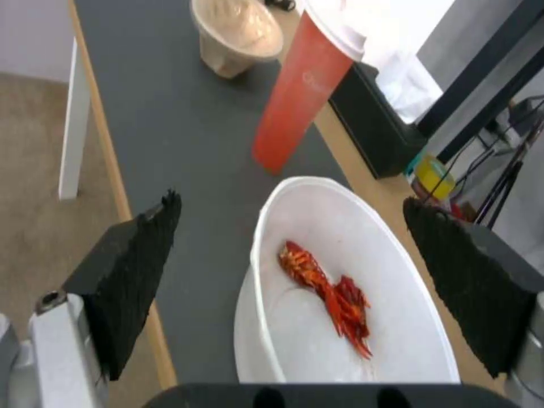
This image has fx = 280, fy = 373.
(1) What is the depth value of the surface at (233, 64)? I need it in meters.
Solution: 0.448 m.
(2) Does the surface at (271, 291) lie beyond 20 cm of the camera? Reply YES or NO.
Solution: YES.
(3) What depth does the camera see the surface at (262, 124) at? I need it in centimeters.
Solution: 40.2 cm.
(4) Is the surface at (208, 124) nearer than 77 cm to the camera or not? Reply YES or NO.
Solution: YES.
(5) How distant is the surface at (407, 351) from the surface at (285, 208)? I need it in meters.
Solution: 0.187 m.
